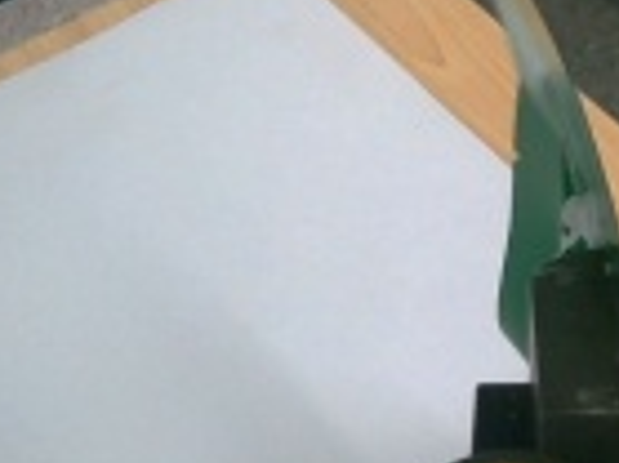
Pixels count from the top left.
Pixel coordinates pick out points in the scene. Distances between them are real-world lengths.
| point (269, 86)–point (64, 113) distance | 9 centimetres |
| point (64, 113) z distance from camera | 47 centimetres |
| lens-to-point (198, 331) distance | 38 centimetres |
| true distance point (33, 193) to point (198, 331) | 11 centimetres |
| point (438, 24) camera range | 49 centimetres |
